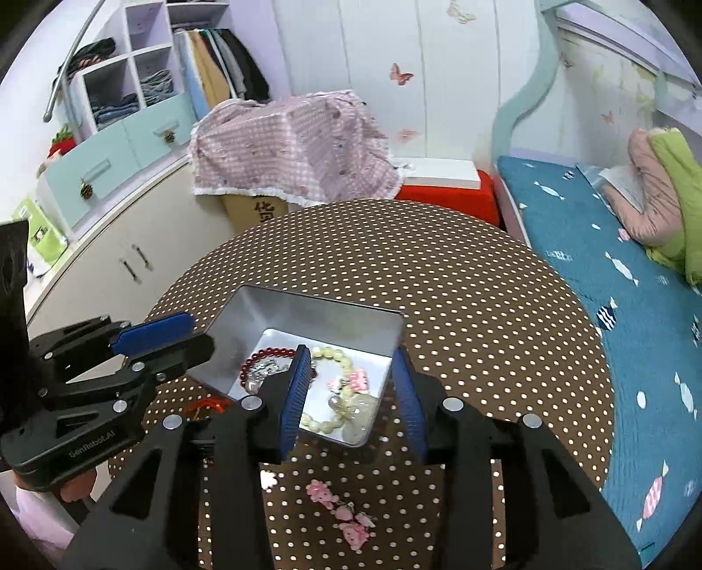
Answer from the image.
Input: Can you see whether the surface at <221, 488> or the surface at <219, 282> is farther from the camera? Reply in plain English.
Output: The surface at <219, 282> is deeper.
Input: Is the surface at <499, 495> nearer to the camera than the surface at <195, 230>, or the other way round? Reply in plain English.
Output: That's the surface at <499, 495>.
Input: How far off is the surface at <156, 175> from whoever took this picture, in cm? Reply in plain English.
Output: 79.4 centimetres, roughly.
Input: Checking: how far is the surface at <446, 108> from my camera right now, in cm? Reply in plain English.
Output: Estimated at 112.6 centimetres.
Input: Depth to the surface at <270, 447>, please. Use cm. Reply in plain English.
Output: 6.1 centimetres from the camera.
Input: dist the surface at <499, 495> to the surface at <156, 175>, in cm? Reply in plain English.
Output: Straight line: 123.2 centimetres.
